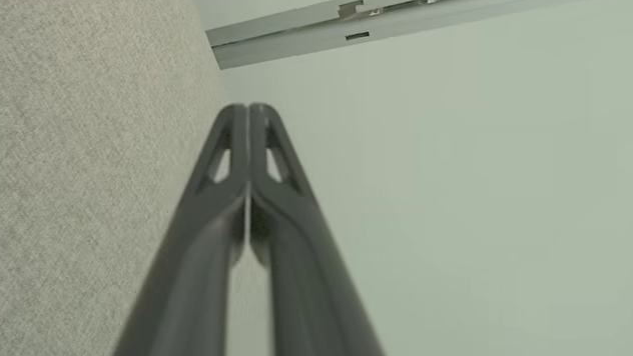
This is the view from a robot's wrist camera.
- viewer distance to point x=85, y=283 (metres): 0.220
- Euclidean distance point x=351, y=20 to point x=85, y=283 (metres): 0.599
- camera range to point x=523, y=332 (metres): 1.217
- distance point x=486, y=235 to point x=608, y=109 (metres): 0.319
